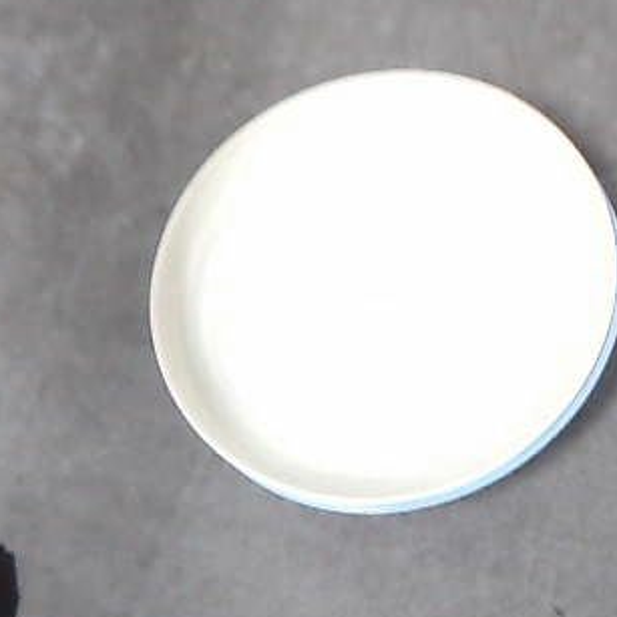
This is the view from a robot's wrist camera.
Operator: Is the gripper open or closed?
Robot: This cannot be determined with certainty, because too little of the gripper is clearly visible.
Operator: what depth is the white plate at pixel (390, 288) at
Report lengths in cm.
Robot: Looks like 41.6 cm.
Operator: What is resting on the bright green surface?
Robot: The surface is grey rather than bright green, and a round, shallow dish is resting on it.
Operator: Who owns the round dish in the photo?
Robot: The photo cannot show that.
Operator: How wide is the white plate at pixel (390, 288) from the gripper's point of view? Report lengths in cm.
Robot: Around 20.4 cm across.
